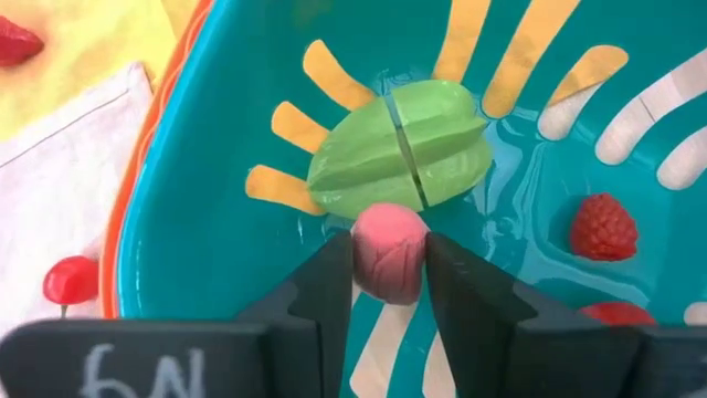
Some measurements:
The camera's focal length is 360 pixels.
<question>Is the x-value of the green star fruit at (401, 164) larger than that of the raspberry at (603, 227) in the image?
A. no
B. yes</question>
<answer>A.</answer>
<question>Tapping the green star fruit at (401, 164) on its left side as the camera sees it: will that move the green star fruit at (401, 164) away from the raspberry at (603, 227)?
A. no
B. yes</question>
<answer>A.</answer>
